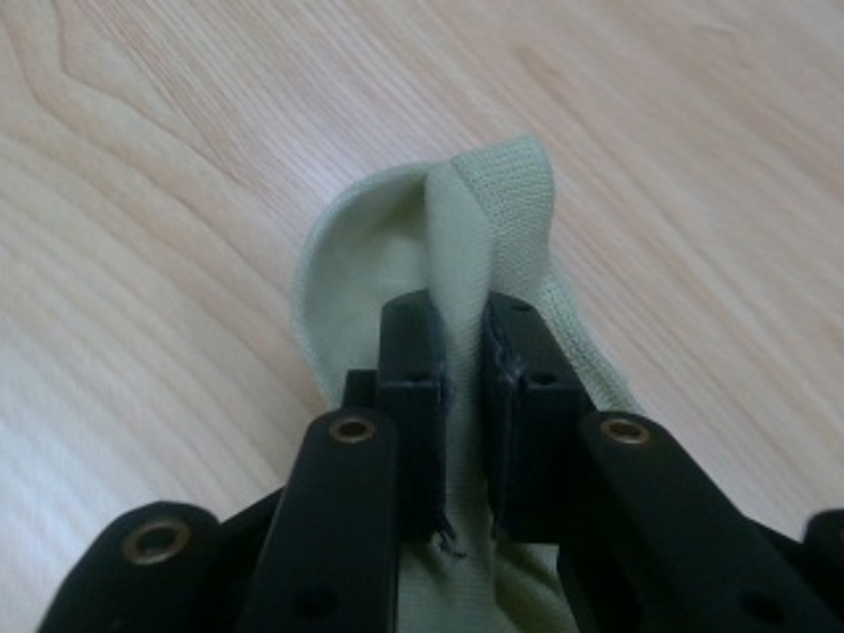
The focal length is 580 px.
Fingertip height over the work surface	1 inch
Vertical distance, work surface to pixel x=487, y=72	0 inches
